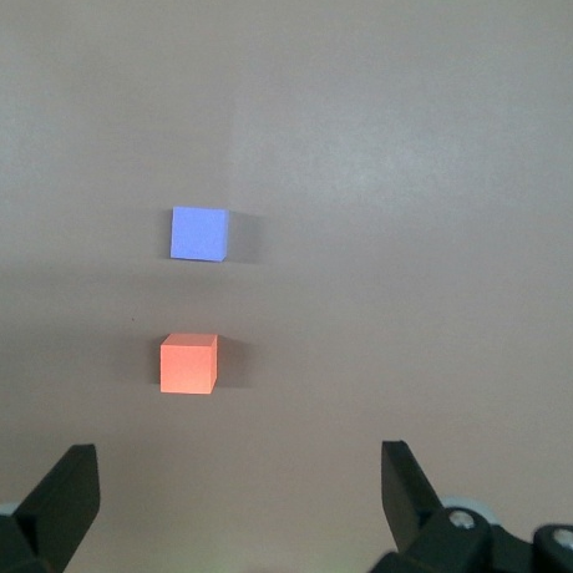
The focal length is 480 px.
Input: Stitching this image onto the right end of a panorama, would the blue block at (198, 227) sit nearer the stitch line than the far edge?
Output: Yes.
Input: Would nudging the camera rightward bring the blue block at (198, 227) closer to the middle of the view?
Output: No.
